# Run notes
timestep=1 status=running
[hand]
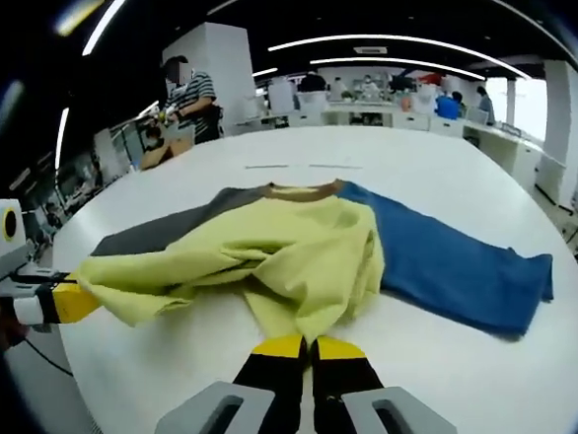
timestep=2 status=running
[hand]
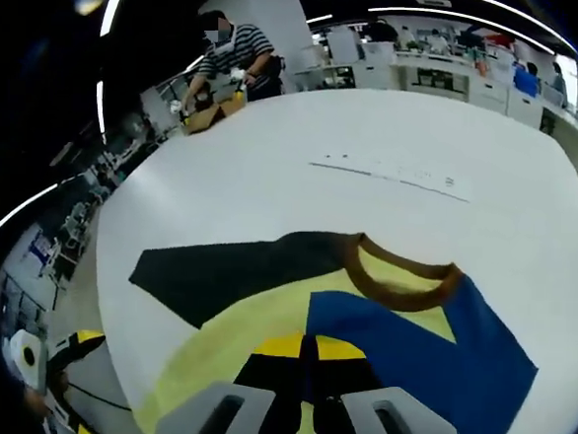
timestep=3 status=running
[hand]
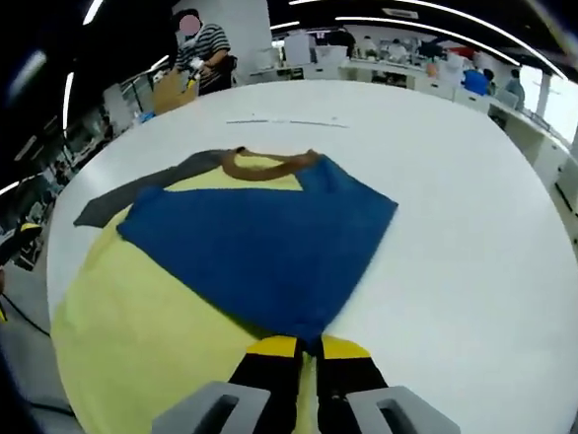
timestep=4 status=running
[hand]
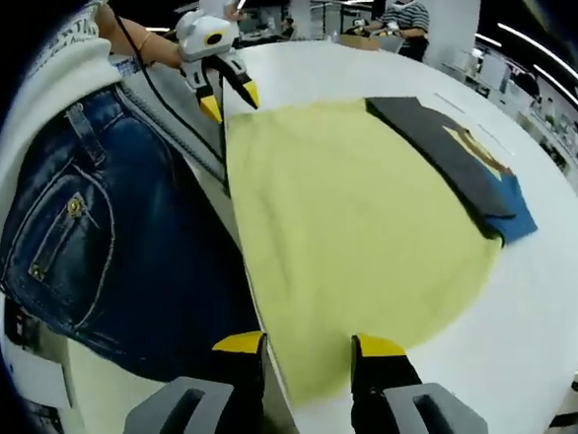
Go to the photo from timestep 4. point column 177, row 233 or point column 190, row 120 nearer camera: Point column 177, row 233.
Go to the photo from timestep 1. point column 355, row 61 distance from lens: 464.4 centimetres.
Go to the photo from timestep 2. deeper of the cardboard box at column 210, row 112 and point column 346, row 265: The cardboard box at column 210, row 112.
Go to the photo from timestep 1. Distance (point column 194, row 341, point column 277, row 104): 259.1 centimetres.
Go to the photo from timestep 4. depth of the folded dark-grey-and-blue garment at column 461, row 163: 21.4 centimetres.
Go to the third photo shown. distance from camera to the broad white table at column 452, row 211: 16.5 centimetres.
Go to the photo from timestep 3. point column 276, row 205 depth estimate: 18.6 centimetres.
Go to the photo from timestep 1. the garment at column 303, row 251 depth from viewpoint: 14.6 centimetres.
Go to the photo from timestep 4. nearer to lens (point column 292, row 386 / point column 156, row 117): Point column 292, row 386.
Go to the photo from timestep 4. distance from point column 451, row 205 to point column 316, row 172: 15.3 centimetres.
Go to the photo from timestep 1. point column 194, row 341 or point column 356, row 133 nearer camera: Point column 194, row 341.
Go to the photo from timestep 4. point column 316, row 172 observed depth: 21.4 centimetres.
